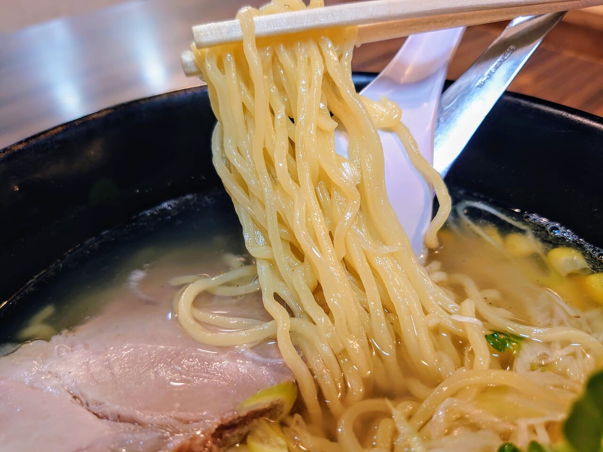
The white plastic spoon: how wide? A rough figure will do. 4 cm.
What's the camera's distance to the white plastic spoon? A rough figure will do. 21 cm.
